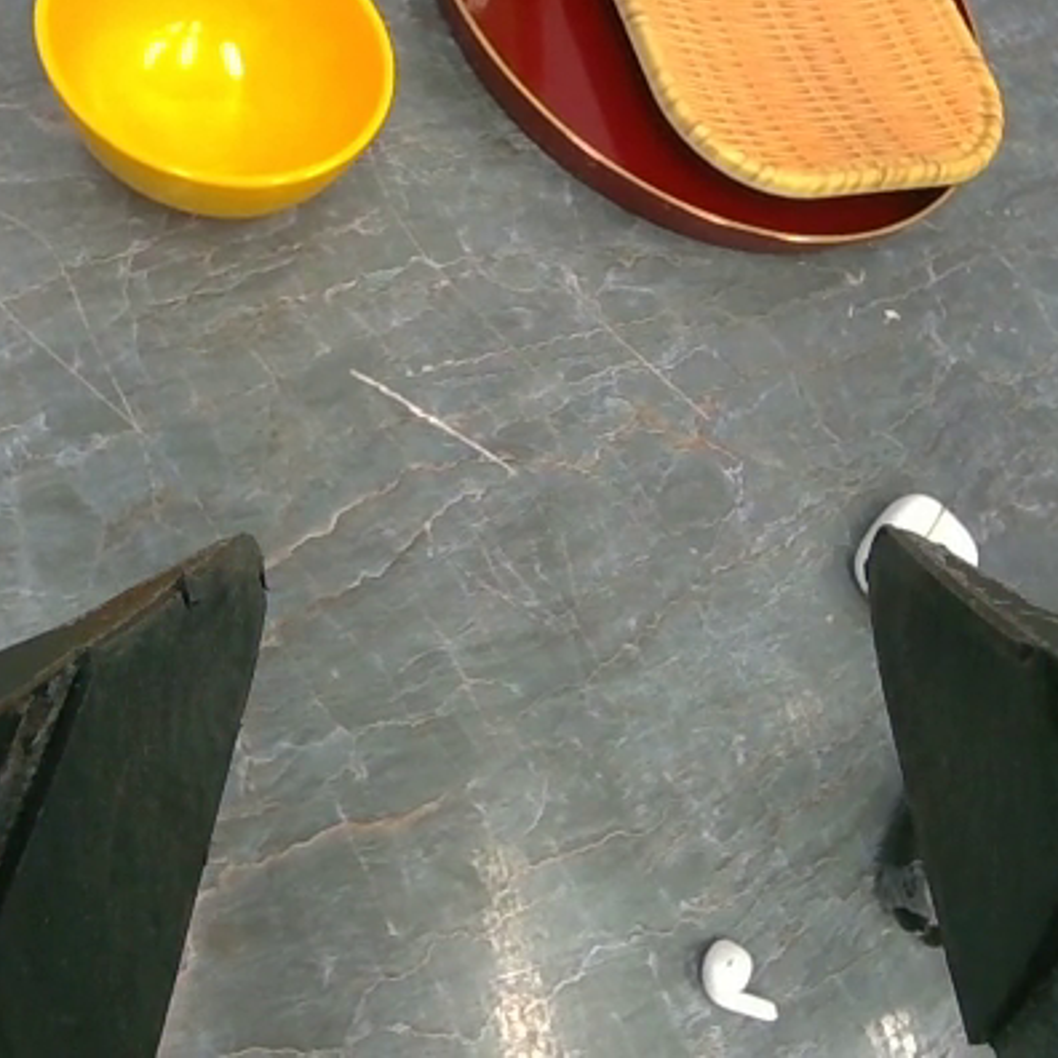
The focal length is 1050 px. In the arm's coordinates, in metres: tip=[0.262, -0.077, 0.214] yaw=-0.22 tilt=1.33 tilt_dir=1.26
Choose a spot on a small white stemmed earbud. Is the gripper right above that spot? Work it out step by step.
Small white stemmed earbud: pixel (725, 963)
Where the gripper would land: (336, 745)
Error right in the image ≈ 0.129 m
Error up in the image ≈ -0.062 m
Image right, in the arm's axes = (cos(yaw), sin(yaw)) = (cos(-0.22), sin(-0.22)) = (0.976, -0.218)
Image up, in the arm's axes = (-sin(yaw), cos(yaw)) = (0.218, 0.976)
Move = error right × image right + error up × image up = 0.129 × (0.976, -0.218) + (-0.062) × (0.218, 0.976) = (0.112, -0.089) m
New position = tip + move = (0.262, -0.077) + (0.112, -0.089) = (0.374, -0.166) m
Length of the move = √(0.112² + (-0.089)²) = 0.143 m
Lined up (within 0.02 m)? 0.143 ≥ 0.02, so no
